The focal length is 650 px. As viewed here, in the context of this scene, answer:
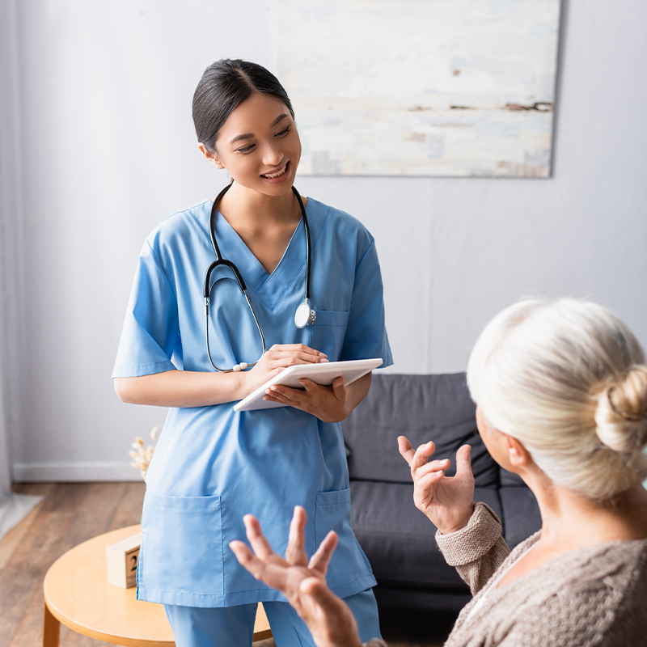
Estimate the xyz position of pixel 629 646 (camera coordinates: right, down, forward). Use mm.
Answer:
(337, 356, 713)

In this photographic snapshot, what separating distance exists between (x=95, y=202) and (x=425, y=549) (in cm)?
225

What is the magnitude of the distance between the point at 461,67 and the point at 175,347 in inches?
91.5

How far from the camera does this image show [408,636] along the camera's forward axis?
214cm

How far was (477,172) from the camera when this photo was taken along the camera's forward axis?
10.1 feet

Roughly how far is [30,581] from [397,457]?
1.45 meters

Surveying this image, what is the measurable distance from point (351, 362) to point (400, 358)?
227 centimetres

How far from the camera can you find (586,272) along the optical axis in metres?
3.17

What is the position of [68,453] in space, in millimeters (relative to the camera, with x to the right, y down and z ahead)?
(-1316, 669, 3338)

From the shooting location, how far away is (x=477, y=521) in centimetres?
104

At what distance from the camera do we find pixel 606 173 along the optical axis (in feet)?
10.2

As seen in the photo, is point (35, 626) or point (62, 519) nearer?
point (35, 626)

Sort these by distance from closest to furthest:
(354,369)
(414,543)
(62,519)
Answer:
(354,369) → (414,543) → (62,519)

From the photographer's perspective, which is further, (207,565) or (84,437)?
(84,437)

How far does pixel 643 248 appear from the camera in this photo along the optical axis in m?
3.14

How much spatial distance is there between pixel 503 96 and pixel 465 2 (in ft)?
1.49

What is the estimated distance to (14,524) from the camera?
283cm

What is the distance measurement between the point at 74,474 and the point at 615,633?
311cm

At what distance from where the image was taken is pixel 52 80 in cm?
309

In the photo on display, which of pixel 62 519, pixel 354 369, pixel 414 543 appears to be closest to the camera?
pixel 354 369

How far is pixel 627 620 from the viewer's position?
716 mm

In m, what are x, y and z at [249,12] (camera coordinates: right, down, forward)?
(-0.35, -1.46, 3.04)

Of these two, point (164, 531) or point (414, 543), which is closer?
point (164, 531)
